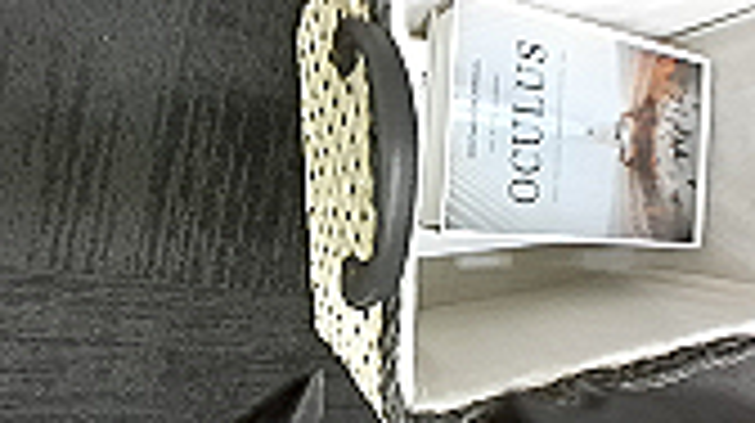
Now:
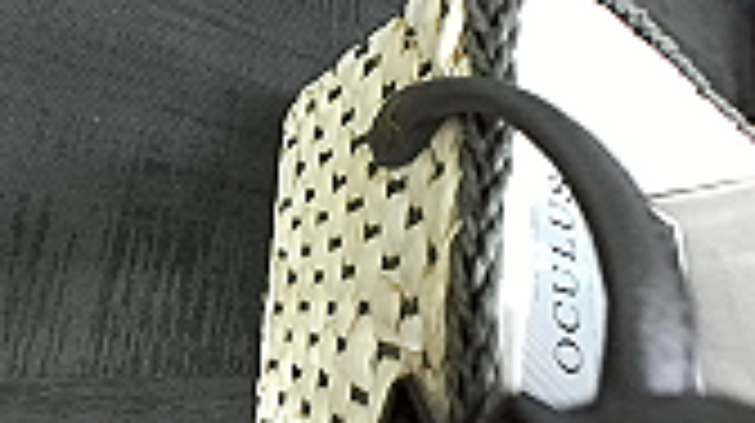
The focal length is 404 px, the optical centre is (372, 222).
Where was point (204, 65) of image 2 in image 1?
out of view
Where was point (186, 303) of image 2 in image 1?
[255, 203]
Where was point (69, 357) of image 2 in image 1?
[120, 254]
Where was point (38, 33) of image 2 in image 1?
out of view
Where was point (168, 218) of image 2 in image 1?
[235, 90]
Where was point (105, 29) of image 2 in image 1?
out of view
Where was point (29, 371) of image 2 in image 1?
[74, 264]
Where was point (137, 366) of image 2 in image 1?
[197, 273]
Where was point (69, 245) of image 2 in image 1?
[115, 114]
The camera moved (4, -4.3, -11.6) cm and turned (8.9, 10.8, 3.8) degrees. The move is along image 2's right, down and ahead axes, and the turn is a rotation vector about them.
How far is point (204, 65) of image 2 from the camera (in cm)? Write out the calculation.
Match in image 1: out of view, so can't triangulate
Estimated depth ≈ 46.2 cm
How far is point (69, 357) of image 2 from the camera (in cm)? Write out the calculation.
Match in image 1: (120, 254)
Lens distortion: small
Without the rotation = (120, 254) rotated by (-8.9, -10.8, -3.8) degrees = (-7, 352)
Shift in x = -7 - 69 = -76 px
Pixels from centre = -7 - 372 = -379 px
Depth = (focal length * move right - pixels from centre * move ahead) / shift = (404 * 4 - (-379) * (-11.6)) / (-76) = (1616 - 4396.4) / (-76) = -2780.4 / (-76) = 36.6 cm
